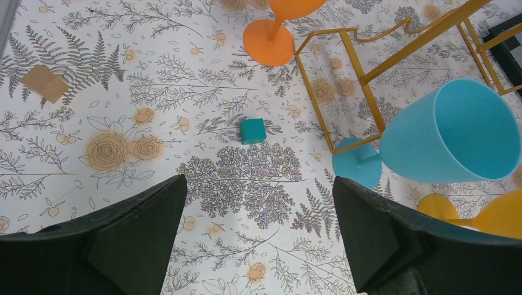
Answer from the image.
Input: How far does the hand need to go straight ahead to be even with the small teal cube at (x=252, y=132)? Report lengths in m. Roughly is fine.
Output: 0.13 m
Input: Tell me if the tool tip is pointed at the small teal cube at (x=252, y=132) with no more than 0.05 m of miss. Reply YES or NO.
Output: NO
